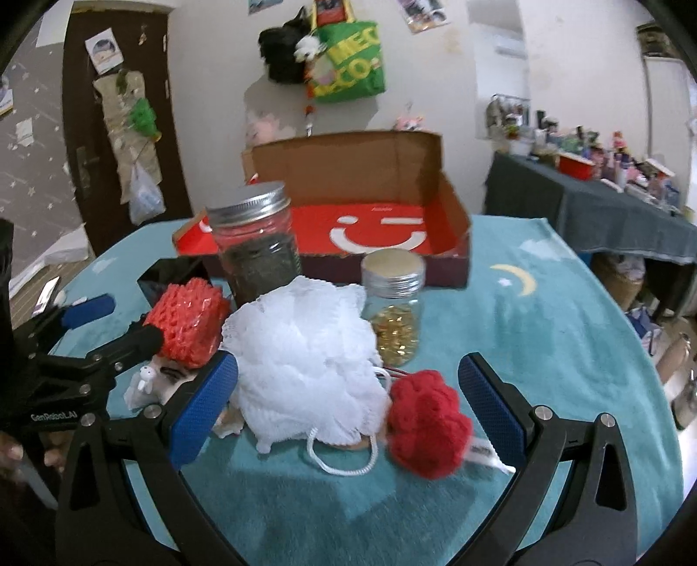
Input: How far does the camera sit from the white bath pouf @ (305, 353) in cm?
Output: 11.2 centimetres from the camera.
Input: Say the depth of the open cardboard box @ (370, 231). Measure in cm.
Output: Roughly 39.1 centimetres.
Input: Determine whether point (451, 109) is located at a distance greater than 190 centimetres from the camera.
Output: no
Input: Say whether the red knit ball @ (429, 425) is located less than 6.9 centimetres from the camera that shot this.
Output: no
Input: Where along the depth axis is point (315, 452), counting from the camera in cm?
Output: Roughly 13.9 centimetres from the viewpoint.
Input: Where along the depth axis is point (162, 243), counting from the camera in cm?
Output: Somewhere near 46.4 centimetres.
